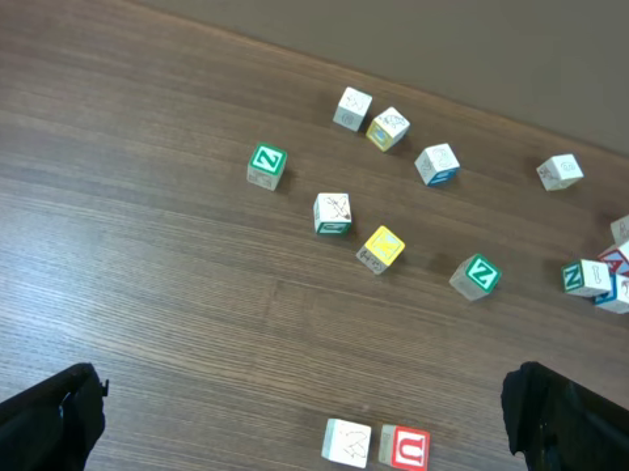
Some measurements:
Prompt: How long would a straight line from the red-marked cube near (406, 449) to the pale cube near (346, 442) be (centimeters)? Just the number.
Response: 4.8

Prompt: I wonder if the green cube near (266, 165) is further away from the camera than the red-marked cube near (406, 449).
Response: yep

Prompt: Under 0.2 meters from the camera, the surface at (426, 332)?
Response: nope

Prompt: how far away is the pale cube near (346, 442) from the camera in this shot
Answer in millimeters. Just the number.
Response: 330

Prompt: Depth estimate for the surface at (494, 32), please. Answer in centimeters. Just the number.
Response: 44.0

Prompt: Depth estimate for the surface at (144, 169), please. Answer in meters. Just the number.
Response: 0.417

